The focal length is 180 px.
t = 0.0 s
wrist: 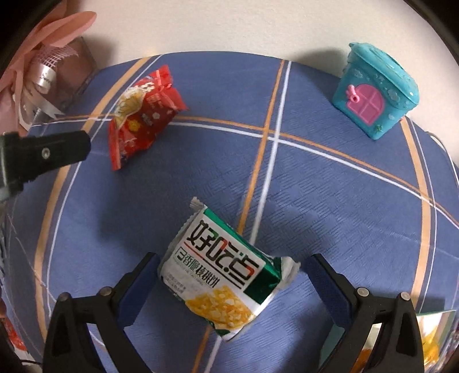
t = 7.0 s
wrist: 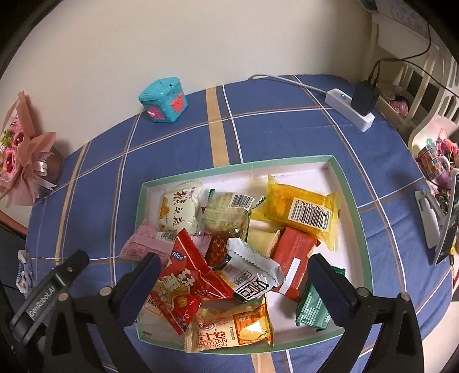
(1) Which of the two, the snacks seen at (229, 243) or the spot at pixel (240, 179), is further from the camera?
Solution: spot at pixel (240, 179)
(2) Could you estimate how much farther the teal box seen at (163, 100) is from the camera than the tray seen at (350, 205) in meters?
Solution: 0.097
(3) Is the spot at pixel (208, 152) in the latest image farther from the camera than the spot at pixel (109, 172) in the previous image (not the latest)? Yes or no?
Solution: Yes
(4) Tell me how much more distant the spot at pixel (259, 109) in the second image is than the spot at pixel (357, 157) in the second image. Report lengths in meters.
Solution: 0.075
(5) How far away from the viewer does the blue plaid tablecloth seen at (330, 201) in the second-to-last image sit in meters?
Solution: 0.122
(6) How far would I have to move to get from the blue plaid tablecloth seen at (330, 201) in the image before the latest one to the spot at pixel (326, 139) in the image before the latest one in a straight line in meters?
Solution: 0.061
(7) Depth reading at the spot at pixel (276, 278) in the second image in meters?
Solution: 0.141
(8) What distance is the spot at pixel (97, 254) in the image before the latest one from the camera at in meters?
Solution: 0.115
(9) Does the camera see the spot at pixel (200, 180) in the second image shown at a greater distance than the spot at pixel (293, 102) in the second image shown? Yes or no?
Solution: No
